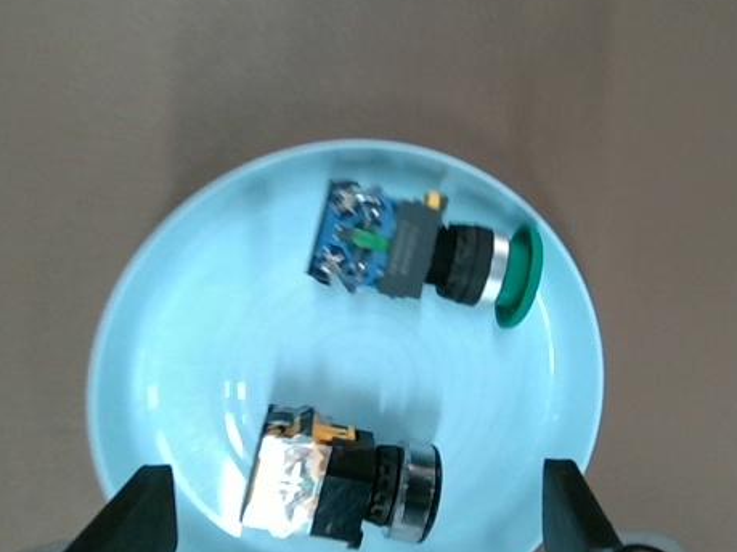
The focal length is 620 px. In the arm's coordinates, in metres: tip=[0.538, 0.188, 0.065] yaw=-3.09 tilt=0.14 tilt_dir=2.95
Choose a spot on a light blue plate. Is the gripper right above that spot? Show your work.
Light blue plate: at (220, 329)
Spot straight below the gripper: (347, 377)
Gap right in the picture ≈ -0.046 m
Gap up in the picture ≈ 0.022 m
Picture right, in the arm's axes = (cos(yaw), sin(yaw)) = (cos(-3.09), sin(-3.09)) = (-0.999, -0.052)
Picture up, in the arm's axes = (-sin(yaw), cos(yaw)) = (0.052, -0.999)
Move = gap right × picture right + gap up × picture up = -0.046 × (-0.999, -0.052) + 0.022 × (0.052, -0.999) = (0.047, -0.020) m
New position = tip + move = (0.538, 0.188) + (0.047, -0.020) = (0.585, 0.168) m
Distance to move = √(0.047² + (-0.020)²) = 0.051 m
Lined up (within 0.02 m)? 0.051 ≥ 0.02, so no
